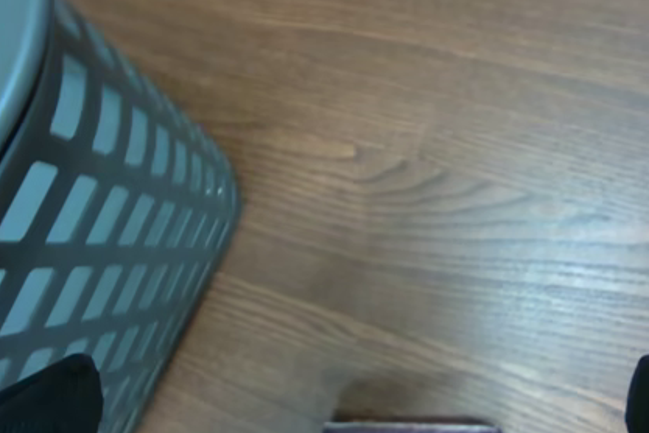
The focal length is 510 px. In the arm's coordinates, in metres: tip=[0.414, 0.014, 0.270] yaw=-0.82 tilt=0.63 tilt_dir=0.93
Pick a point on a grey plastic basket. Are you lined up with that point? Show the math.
Grey plastic basket: pixel (47, 198)
Where the gripper would land if lowered vertically: (403, 313)
Gap right in the picture ~ -0.109 m
Gap up in the picture ~ 0.046 m
Picture right, in the arm's axes = (cos(yaw), sin(yaw)) = (cos(-0.82), sin(-0.82)) = (0.682, -0.731)
Picture up, in the arm's axes = (-sin(yaw), cos(yaw)) = (0.731, 0.682)
Move = gap right * picture right + gap up * picture up = -0.109 * (0.682, -0.731) + 0.046 * (0.731, 0.682) = (-0.041, 0.111) m
Goal = tip + move = (0.414, 0.014) + (-0.041, 0.111) = (0.373, 0.125) m
Length of the move = sqrt((-0.041)**2 + 0.111**2) = 0.118 m
Lined up (within 0.02 m)? 0.118 >= 0.02, so no
